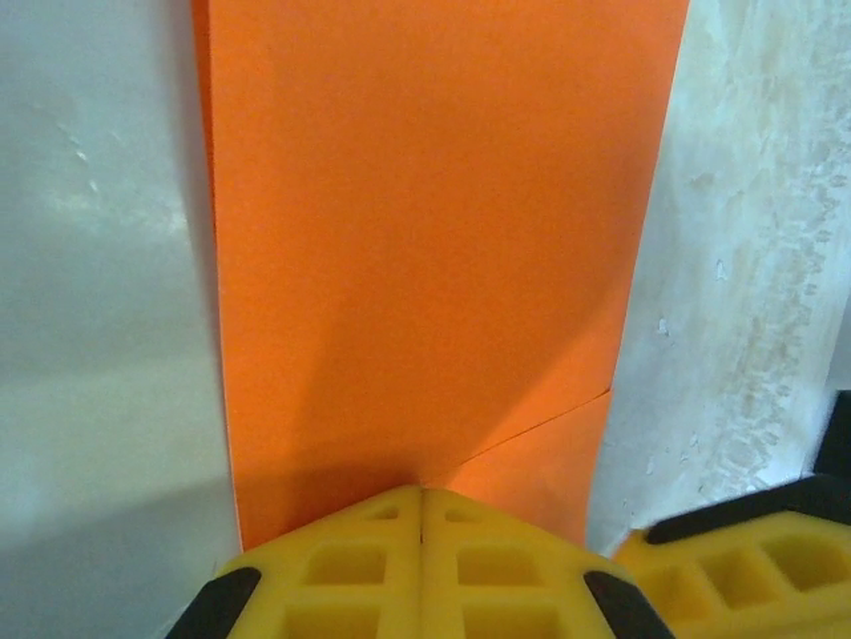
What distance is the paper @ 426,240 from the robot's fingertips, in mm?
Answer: 49mm
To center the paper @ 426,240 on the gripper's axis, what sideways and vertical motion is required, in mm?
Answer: 1mm right, 48mm up
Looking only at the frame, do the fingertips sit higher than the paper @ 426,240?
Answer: no
